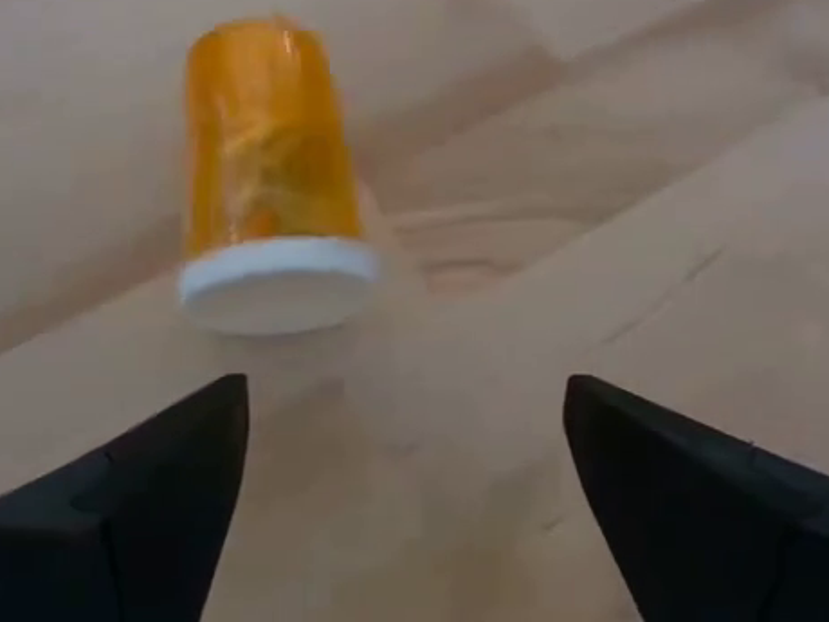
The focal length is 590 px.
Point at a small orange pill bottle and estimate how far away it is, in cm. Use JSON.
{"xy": [280, 271], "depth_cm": 11.9}
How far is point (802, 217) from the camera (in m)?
0.190
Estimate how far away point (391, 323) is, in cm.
16.4
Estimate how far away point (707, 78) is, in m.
0.201
